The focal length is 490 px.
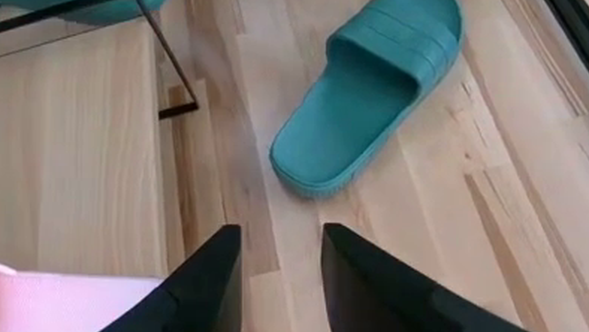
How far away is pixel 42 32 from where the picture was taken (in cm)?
41.5

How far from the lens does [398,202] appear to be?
0.463m

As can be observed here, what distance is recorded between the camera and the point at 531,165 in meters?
0.464

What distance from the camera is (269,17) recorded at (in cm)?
57.9

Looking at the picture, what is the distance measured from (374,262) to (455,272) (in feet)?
1.224

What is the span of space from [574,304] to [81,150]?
405 mm

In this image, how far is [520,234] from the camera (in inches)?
17.29

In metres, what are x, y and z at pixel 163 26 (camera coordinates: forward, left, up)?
(0.597, 0.166, 0.177)

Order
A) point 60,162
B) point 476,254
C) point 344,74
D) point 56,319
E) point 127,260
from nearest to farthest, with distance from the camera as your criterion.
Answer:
point 56,319, point 127,260, point 60,162, point 476,254, point 344,74

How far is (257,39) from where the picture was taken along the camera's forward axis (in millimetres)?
567

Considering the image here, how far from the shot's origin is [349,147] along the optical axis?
18.34 inches

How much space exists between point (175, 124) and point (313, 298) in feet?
0.787

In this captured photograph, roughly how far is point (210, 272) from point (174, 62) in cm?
50.8

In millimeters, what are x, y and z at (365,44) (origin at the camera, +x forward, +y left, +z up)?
(465, -65, 114)

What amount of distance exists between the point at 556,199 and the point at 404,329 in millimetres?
436

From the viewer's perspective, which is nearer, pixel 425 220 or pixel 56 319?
pixel 56 319

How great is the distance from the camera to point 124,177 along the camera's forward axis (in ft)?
1.114

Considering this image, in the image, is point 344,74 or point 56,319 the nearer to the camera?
point 56,319

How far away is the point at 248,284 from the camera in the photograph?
445mm

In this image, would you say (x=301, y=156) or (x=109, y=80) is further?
(x=301, y=156)

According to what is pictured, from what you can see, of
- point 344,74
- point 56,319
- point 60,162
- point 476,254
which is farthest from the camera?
point 344,74

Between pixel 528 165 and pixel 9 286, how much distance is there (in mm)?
432

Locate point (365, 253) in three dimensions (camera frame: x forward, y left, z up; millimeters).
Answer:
(91, -13, -16)
